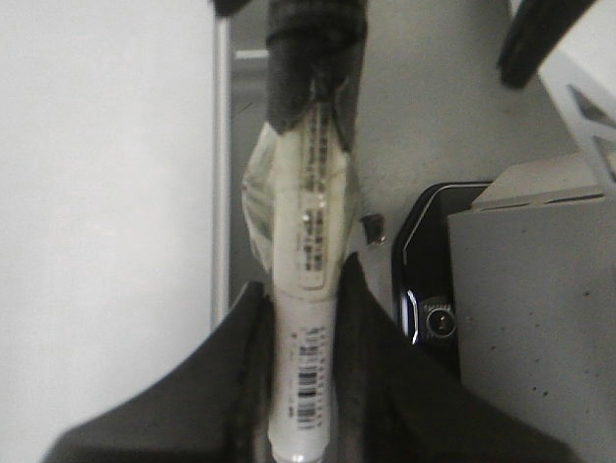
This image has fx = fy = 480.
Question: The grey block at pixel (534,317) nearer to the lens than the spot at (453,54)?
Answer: Yes

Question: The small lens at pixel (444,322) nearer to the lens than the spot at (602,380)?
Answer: No

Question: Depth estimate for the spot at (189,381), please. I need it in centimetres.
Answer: 8.0

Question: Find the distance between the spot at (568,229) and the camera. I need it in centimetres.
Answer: 55.0

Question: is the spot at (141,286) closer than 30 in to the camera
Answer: Yes

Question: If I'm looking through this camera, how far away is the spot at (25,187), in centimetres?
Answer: 27.5

